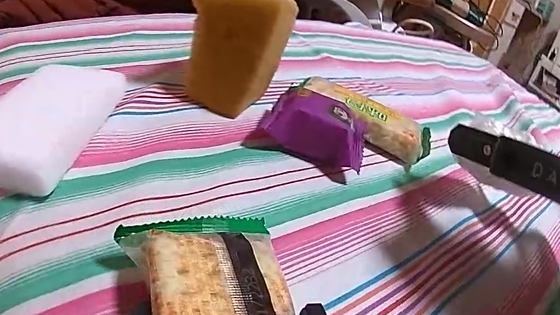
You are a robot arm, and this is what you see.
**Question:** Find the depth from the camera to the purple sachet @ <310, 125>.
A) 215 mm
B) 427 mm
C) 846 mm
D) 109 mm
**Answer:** A) 215 mm

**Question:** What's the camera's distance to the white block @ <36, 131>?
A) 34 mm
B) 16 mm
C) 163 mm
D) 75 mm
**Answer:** C) 163 mm

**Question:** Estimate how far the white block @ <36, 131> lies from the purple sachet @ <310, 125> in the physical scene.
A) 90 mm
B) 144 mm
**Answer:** B) 144 mm

